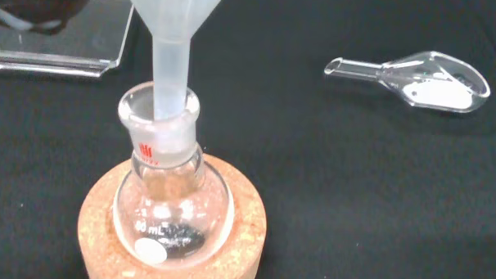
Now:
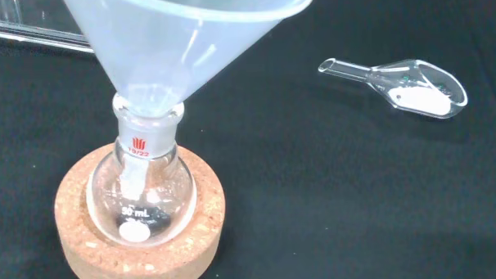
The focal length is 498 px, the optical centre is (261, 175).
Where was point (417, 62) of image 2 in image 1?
[432, 54]
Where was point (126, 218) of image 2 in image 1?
[160, 238]
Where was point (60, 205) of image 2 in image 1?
[84, 235]
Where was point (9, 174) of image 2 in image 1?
[24, 208]
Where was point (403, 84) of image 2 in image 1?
[418, 79]
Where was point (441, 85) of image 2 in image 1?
[460, 76]
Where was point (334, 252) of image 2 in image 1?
[376, 258]
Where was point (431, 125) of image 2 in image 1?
[453, 120]
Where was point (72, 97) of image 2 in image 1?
[81, 122]
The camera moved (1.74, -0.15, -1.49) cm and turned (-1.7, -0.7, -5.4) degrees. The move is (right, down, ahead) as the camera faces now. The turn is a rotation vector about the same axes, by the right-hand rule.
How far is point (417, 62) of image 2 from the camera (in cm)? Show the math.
Same point in image 1: (432, 54)
Lens distortion: small
Corrected for the turn = (432, 54) rotated by (1.7, 0.7, 5.4) degrees = (452, 55)
Parallax in x = 452 − 417 = 35 px
Pixels from centre = 452 − 261 = 191 px
Depth = (focal length × move right − pixels from centre × move ahead) ÷ parallax = (498 × 1.74 − 191 × (-1.49)) ÷ 35 = (866.52 − (-284.59)) ÷ 35 = 1151.11 ÷ 35 = 32.9 cm
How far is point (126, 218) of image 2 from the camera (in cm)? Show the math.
Same point in image 1: (160, 238)
Lens distortion: small
Corrected for the turn = (160, 238) rotated by (1.7, 0.7, 5.4) degrees = (162, 213)
Parallax in x = 162 − 126 = 36 px
Pixels from centre = 162 − 261 = -99 px
Depth = (focal length × move right − pixels from centre × move ahead) ÷ parallax = (498 × 1.74 − (-99) × (-1.49)) ÷ 36 = (866.52 − 147.51) ÷ 36 = 719.01 ÷ 36 = 20.0 cm
